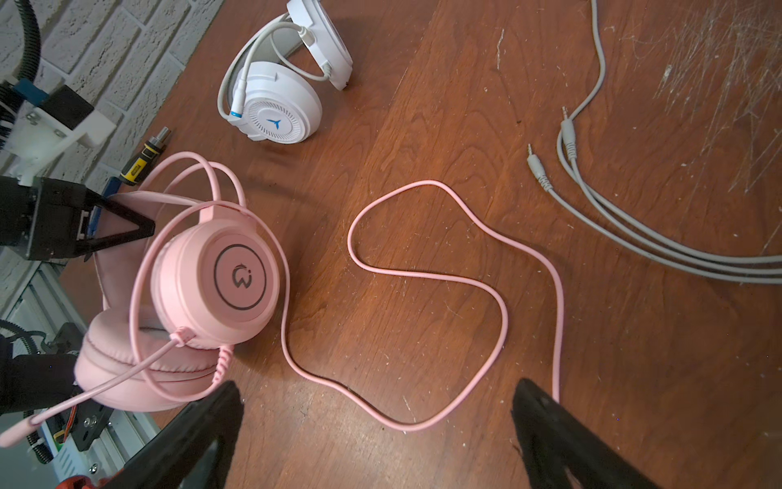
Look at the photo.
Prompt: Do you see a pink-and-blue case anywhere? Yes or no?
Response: No

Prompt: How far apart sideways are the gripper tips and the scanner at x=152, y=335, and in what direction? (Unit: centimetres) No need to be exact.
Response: I can't spot any scanner.

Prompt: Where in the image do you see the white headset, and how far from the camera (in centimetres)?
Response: x=275, y=106, 30 centimeters

